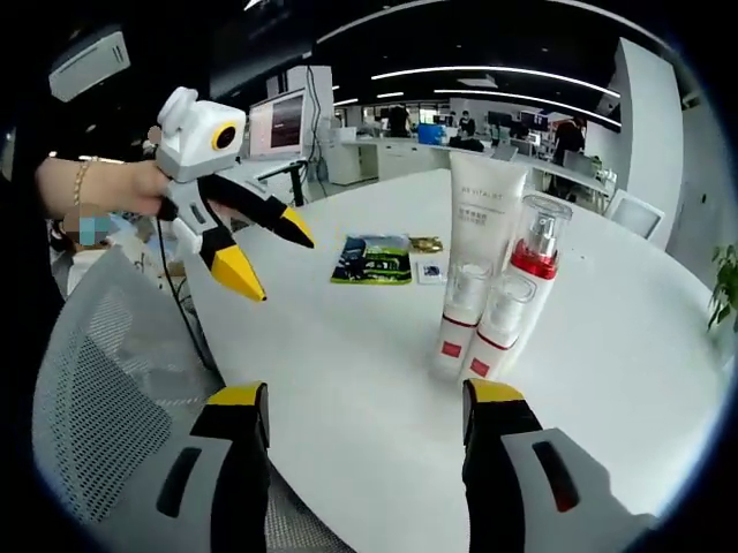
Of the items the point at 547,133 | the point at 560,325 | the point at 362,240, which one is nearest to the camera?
the point at 560,325

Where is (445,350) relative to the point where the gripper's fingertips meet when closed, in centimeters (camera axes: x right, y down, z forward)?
(5.3, 0.3, 5.4)

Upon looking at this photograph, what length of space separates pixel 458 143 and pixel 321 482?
2.86 m

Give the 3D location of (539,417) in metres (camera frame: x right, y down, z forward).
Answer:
(0.161, 0.130, 0.155)

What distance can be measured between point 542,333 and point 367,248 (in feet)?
1.03

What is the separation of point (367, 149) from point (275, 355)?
3.83m

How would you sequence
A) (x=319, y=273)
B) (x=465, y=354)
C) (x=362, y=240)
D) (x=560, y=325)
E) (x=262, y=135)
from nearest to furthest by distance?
(x=465, y=354) < (x=560, y=325) < (x=319, y=273) < (x=362, y=240) < (x=262, y=135)

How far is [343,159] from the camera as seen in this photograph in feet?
11.19

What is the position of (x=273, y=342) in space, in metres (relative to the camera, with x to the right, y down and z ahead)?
(-0.106, 0.076, 0.263)

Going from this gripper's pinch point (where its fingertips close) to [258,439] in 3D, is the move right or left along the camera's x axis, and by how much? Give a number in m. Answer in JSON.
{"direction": "left", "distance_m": 0.050}

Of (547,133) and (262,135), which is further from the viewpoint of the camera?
(547,133)

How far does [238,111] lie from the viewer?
156 millimetres

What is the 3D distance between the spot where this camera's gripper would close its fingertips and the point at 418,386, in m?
0.10

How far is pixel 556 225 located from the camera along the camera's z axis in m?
0.12

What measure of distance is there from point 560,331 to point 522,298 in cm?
20.3

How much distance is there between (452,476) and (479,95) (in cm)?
611.6

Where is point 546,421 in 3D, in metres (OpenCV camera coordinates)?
(0.168, 0.134, 0.150)

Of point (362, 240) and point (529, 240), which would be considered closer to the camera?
point (529, 240)

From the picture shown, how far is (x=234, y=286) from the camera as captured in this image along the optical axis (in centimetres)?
15.9

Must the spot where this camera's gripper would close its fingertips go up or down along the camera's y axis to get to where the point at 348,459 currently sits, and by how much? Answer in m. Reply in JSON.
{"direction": "down", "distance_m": 0.089}

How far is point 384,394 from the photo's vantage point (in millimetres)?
204

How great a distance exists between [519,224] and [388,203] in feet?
1.72

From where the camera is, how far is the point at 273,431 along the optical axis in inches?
6.81

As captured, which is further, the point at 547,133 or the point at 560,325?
the point at 547,133

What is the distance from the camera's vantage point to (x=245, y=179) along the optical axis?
0.21 meters

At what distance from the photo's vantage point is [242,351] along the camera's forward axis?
0.25 metres

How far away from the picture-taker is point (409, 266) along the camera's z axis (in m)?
0.38
